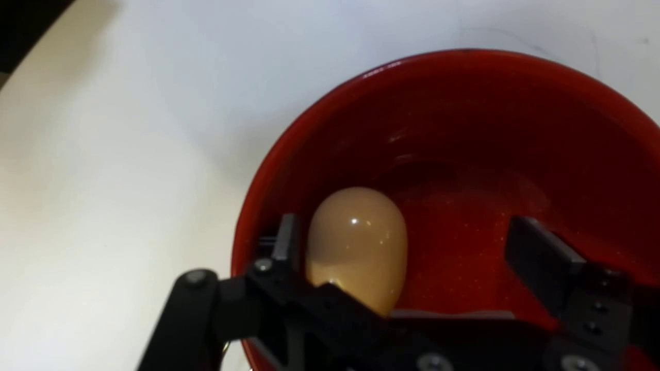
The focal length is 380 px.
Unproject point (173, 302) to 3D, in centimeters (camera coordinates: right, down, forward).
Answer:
(-4.1, 3.0, 9.8)

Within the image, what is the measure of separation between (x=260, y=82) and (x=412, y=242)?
0.116 meters

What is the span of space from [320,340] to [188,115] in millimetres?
154

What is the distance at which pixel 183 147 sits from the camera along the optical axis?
205mm

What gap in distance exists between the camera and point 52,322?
0.223 m

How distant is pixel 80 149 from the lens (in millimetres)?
210

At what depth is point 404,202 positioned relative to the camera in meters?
0.196

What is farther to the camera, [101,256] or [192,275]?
[101,256]

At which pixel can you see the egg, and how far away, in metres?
(361, 237), 0.166 metres

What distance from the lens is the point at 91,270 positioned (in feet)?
0.713

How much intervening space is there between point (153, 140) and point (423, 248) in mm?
156

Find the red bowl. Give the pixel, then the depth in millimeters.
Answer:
(464, 129), 171 millimeters

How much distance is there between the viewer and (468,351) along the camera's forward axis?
3.35 inches

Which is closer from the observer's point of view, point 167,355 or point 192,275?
point 167,355

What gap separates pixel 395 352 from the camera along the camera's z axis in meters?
0.075

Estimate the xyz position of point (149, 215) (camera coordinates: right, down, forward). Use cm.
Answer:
(-10.1, 1.6, 21.1)

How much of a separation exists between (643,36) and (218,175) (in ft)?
0.718

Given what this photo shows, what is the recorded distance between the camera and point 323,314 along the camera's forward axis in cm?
8.8
